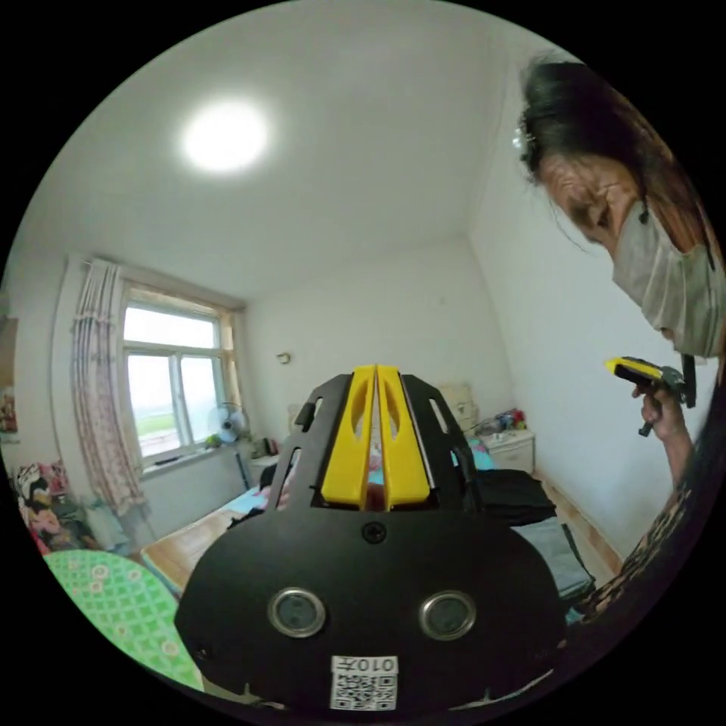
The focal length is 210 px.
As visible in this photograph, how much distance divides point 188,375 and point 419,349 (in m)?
3.057

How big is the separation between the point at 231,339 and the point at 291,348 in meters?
1.064

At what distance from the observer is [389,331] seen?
2565 millimetres

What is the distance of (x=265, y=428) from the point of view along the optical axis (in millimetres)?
3015

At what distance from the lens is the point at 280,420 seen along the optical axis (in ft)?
9.657

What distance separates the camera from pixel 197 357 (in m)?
2.438

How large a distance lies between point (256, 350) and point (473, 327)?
120.98 inches

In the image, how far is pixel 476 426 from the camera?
2340mm

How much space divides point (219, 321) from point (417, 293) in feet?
9.834

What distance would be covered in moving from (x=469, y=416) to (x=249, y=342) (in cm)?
333.1

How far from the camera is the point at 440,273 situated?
7.852 ft

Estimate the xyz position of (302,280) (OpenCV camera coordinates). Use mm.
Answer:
(-929, -1297, 2845)

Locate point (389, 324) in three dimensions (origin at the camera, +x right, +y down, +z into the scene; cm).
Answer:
(29.3, -55.9, 256.0)

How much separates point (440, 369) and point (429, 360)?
0.576 ft

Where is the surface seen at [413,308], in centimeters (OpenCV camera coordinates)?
(57.8, -75.8, 248.9)

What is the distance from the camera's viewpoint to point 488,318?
229.2cm

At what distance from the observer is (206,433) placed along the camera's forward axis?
7.617 feet

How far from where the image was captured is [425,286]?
96.23 inches
